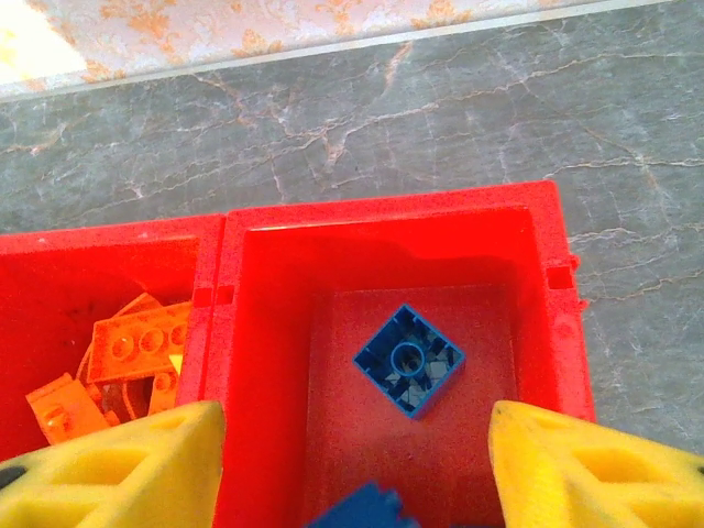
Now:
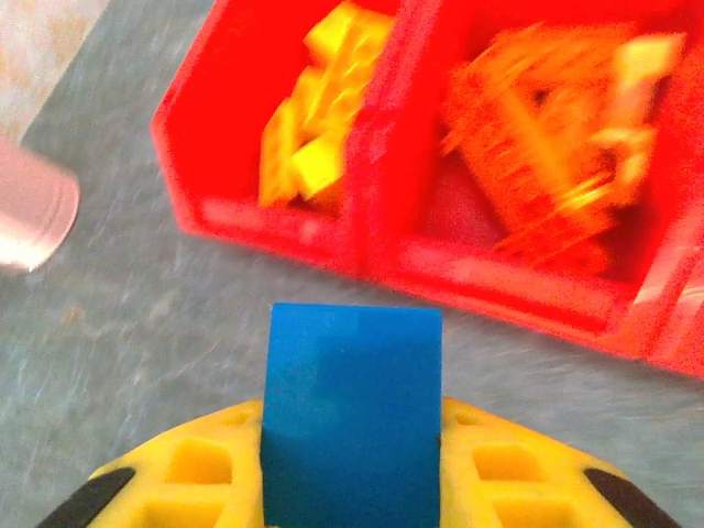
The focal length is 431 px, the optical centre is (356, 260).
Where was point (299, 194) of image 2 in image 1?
out of view
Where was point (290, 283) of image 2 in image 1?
out of view
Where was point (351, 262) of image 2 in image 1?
out of view
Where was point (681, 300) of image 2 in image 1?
out of view
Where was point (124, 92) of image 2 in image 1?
out of view
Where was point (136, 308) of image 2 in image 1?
out of view
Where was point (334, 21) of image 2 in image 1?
out of view
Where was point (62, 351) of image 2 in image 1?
out of view
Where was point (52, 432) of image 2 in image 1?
out of view
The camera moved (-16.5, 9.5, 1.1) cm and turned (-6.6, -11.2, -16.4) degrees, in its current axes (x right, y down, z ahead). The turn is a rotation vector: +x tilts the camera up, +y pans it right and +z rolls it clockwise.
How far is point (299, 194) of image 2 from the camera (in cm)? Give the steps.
Same point in image 1: out of view, so can't triangulate
Depth by eye ≈ 25.0 cm
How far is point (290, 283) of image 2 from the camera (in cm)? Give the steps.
Same point in image 1: out of view, so can't triangulate
Depth by eye ≈ 25.4 cm
